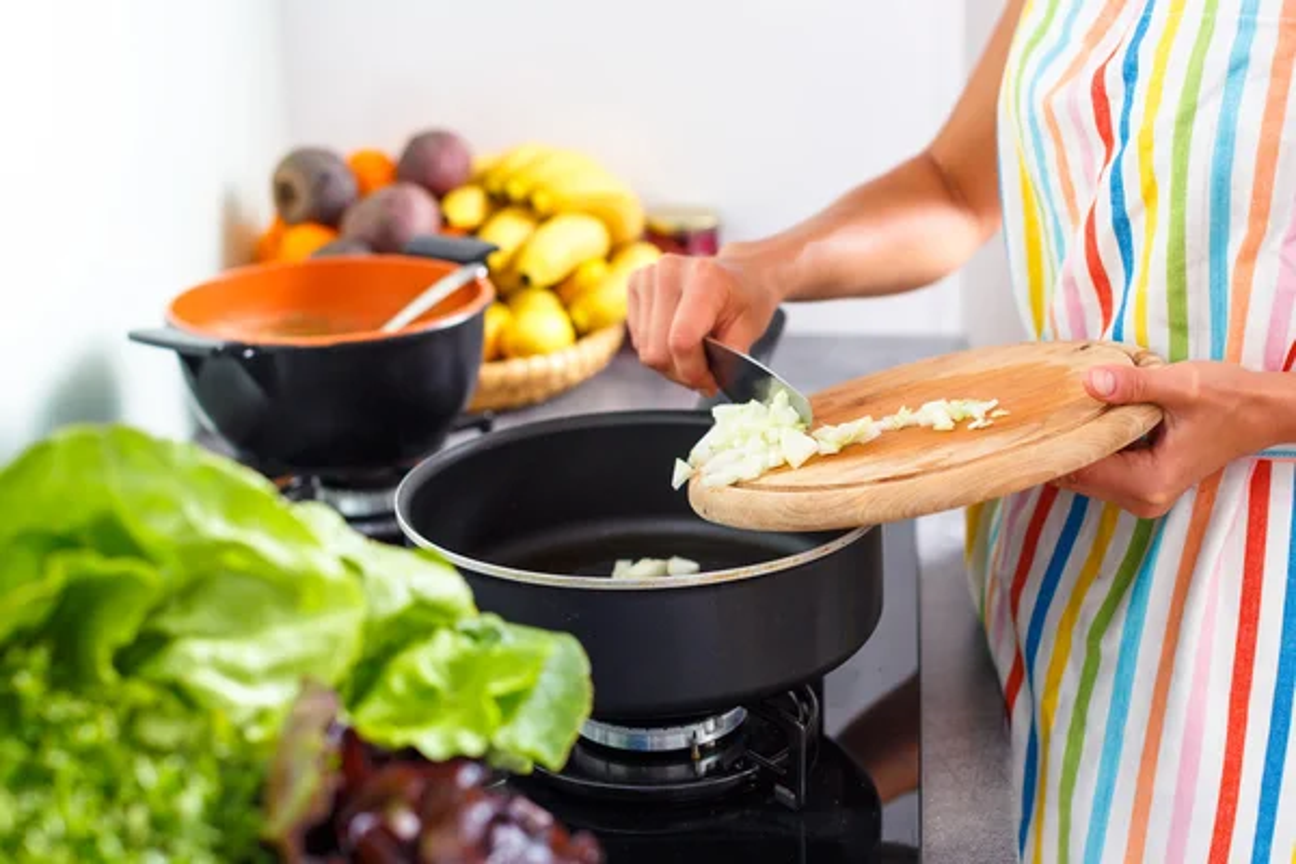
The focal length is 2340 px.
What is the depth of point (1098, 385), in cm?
132.1
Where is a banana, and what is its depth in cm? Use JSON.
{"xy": [547, 173], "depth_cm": 202.5}
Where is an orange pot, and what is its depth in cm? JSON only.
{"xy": [329, 361], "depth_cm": 157.7}
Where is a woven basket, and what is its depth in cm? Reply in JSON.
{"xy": [545, 372], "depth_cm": 190.5}
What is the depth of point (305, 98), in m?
2.145
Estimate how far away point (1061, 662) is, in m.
1.483
